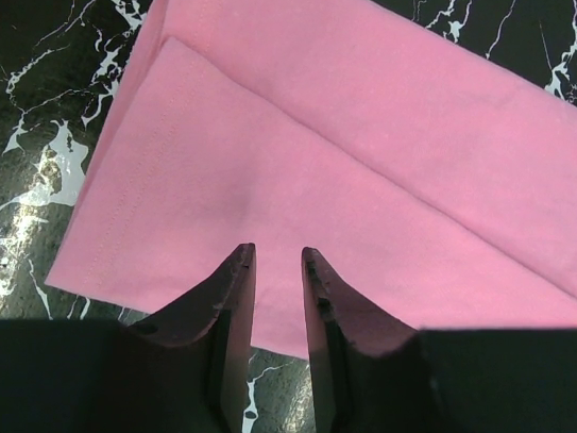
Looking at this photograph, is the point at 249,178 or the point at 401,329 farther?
the point at 249,178

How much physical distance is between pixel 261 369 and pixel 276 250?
71 millimetres

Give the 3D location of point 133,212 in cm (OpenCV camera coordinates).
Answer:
(-7.3, -0.2, 19.4)

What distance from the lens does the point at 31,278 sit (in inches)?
7.63

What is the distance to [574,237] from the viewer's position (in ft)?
0.96

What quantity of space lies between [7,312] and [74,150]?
0.270 feet

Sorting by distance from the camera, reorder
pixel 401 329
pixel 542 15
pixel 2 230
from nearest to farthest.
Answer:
pixel 401 329 → pixel 2 230 → pixel 542 15

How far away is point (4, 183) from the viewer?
18.5 cm

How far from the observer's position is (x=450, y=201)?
0.26 meters

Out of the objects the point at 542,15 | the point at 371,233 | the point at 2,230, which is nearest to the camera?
the point at 2,230

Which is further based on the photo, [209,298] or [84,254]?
[84,254]

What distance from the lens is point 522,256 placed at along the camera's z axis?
0.28 meters

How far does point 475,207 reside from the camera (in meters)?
0.26

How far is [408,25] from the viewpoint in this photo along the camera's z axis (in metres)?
0.23

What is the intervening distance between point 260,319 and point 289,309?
0.055 feet

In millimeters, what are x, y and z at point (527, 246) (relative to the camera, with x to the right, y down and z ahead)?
(162, 20, 281)

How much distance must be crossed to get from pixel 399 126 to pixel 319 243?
8.2cm

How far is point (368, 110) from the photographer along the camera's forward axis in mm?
230

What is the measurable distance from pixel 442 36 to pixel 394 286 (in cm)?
15.2

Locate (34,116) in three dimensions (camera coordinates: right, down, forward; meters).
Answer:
(-0.116, -0.045, 0.184)

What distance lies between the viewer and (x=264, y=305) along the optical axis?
0.745 ft

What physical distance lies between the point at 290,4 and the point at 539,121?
181mm

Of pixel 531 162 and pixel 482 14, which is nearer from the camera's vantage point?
pixel 482 14
